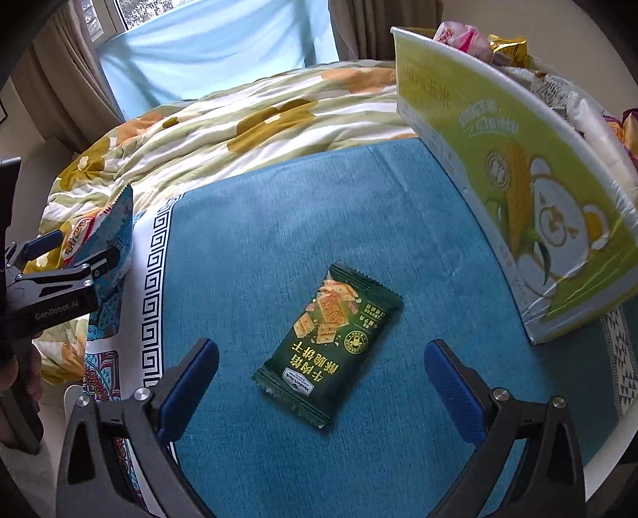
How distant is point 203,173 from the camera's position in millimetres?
520

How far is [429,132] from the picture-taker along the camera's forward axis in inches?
7.43

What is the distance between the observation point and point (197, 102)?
0.677m

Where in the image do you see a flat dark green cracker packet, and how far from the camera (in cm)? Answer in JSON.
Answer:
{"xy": [331, 343], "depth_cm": 13.9}

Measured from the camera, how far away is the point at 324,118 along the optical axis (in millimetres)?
513

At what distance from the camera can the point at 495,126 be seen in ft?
0.323

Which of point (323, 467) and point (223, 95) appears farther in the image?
point (223, 95)

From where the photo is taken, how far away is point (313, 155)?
0.224 metres

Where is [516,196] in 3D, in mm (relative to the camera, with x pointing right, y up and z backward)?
(117, 45, -104)

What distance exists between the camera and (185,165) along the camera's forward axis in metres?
0.557

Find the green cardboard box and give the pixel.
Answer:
(518,167)

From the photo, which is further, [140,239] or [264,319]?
[140,239]

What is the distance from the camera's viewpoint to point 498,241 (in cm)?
13.9

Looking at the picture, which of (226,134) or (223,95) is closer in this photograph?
(226,134)

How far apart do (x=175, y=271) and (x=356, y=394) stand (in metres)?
0.172

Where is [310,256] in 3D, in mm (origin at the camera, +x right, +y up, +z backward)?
(-6, 11, -173)

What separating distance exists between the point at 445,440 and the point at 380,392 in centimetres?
5.6

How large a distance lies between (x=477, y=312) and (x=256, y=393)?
15.5 centimetres

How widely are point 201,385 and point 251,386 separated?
0.192 ft
